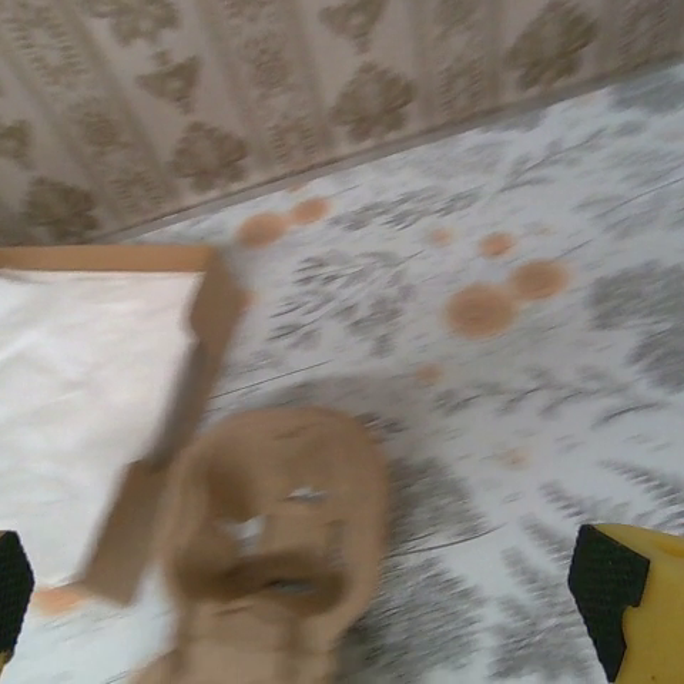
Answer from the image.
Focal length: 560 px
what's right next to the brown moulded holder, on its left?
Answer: A shallow cardboard box with a white lining is next to it on the left.
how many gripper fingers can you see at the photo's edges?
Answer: Two gripper fingers are visible, one at each side.
Tell me the along-axis distance from the gripper's tips to the brown cardboard cup carrier at (278,547). Roughly is fine.
Answer: 14 centimetres
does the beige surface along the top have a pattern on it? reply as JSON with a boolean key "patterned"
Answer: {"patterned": true}
